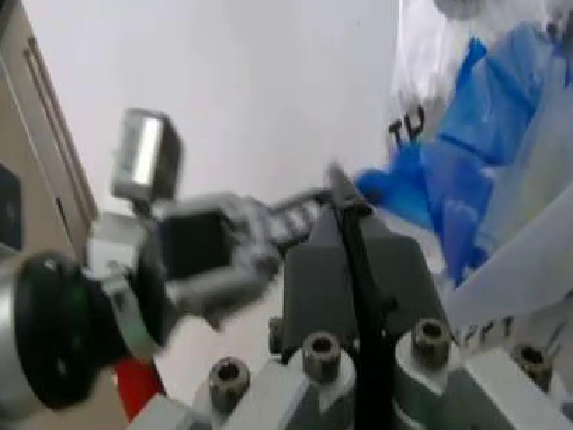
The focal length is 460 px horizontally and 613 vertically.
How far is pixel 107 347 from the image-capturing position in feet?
0.80

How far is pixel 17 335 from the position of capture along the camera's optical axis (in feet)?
0.76

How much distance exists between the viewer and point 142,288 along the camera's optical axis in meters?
0.23

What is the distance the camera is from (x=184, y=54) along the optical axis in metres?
0.64

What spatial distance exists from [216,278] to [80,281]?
0.08 m

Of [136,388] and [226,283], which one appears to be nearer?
[226,283]

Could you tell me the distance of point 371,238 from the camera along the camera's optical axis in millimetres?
122

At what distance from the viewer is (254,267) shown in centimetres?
22.9

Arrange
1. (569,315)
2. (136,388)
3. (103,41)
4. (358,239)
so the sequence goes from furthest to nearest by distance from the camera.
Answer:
(136,388) > (103,41) > (569,315) > (358,239)

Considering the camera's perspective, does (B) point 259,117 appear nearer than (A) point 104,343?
No

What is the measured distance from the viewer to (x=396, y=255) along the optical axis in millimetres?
116

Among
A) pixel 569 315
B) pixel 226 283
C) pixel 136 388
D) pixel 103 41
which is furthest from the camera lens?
pixel 136 388

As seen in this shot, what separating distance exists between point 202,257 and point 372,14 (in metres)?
0.31

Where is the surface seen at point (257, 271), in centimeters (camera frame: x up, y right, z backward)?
(-2.1, -1.4, -23.0)

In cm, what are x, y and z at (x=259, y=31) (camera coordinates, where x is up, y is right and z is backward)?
(16.5, -3.3, -54.9)

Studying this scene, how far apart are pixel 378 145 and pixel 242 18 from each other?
0.687 ft

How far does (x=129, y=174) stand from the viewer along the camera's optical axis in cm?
25.5

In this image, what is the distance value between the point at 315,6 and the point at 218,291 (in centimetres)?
34.0

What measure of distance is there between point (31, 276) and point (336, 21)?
35.3cm

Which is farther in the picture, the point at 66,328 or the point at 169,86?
the point at 169,86

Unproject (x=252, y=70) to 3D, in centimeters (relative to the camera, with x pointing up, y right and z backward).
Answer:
(13.4, -4.2, -57.0)

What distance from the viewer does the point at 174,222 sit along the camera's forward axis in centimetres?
22.1

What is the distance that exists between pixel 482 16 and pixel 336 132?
194 millimetres
